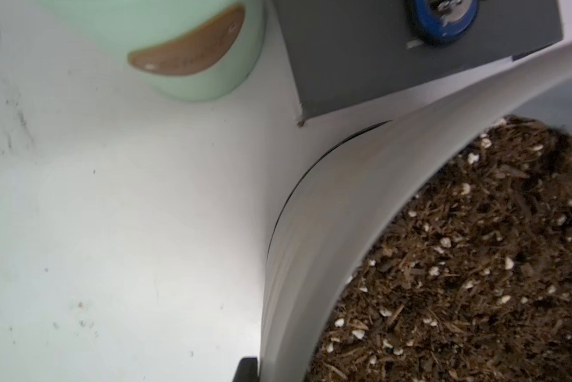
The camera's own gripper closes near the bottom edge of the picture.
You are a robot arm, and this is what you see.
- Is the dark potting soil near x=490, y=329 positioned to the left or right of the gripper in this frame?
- I'm going with right.
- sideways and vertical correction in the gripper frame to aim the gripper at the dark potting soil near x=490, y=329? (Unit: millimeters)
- You'd move 123 mm to the right and 46 mm down.
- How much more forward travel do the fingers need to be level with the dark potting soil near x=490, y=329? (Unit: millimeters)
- 56 mm more.
